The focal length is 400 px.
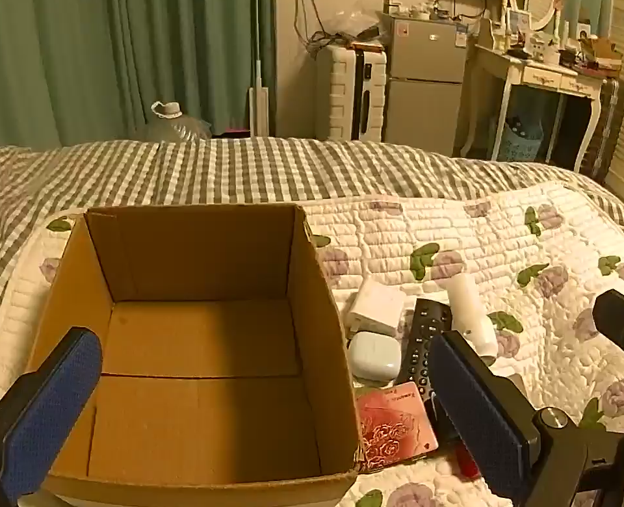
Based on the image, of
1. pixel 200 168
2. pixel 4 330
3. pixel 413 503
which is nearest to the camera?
pixel 413 503

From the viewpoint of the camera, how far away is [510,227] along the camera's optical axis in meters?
0.48

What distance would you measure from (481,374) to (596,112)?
98.13 inches

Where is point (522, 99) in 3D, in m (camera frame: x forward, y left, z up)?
(2.048, -1.306, 0.882)

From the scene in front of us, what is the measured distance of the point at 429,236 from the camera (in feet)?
1.49

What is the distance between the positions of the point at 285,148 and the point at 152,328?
347 millimetres

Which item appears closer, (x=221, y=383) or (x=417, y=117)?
(x=221, y=383)

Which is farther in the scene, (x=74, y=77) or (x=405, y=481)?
(x=74, y=77)

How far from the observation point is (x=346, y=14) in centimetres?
165.6

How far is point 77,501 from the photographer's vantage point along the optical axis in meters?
0.17

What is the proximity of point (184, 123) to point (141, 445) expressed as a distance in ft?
5.00

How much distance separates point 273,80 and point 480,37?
123.0 cm

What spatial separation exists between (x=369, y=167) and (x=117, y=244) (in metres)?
0.36

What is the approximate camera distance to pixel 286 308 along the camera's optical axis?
1.243 feet

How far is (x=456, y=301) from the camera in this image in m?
0.38

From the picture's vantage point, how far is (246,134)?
7.545 ft

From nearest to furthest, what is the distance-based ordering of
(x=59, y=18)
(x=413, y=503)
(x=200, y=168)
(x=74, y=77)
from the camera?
(x=413, y=503)
(x=200, y=168)
(x=59, y=18)
(x=74, y=77)

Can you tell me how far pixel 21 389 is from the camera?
7.3cm

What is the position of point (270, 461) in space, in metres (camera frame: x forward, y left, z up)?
(0.272, 0.027, -0.157)

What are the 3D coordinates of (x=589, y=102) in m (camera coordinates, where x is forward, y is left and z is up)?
(1.801, -1.665, 0.817)

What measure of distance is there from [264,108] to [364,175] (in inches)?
72.49

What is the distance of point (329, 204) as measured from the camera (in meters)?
0.46

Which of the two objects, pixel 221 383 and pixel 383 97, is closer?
pixel 221 383
